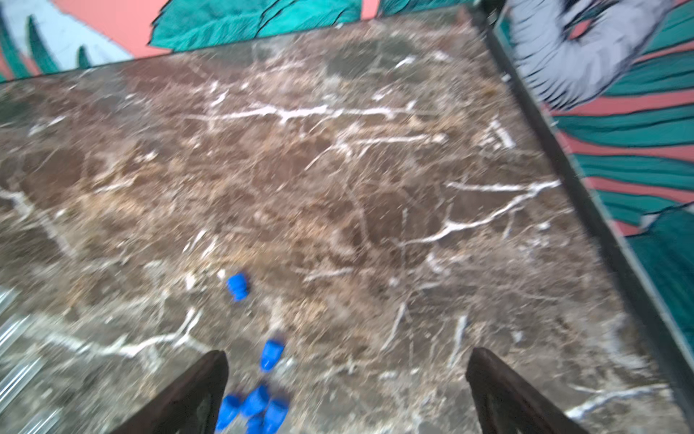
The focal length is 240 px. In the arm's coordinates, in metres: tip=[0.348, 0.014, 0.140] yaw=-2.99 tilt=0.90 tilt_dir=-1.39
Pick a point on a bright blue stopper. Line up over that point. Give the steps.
Bright blue stopper: pixel (230, 405)
Spot straight below the gripper: (350, 353)
Gap right in the picture ≈ -0.097 m
Gap up in the picture ≈ -0.036 m
Picture right, in the arm's axes = (cos(yaw), sin(yaw)) = (cos(-2.99), sin(-2.99)) = (-0.989, -0.151)
Picture up, in the arm's axes = (-sin(yaw), cos(yaw)) = (0.151, -0.989)
Move = gap right × picture right + gap up × picture up = -0.097 × (-0.989, -0.151) + (-0.036) × (0.151, -0.989) = (0.090, 0.050) m
Target = tip + move = (0.348, 0.014) + (0.090, 0.050) = (0.438, 0.064) m
Length of the move = √(0.090² + 0.050²) = 0.103 m
Lined up before the move (within 0.02 m)? 0.103 ≥ 0.02, so no
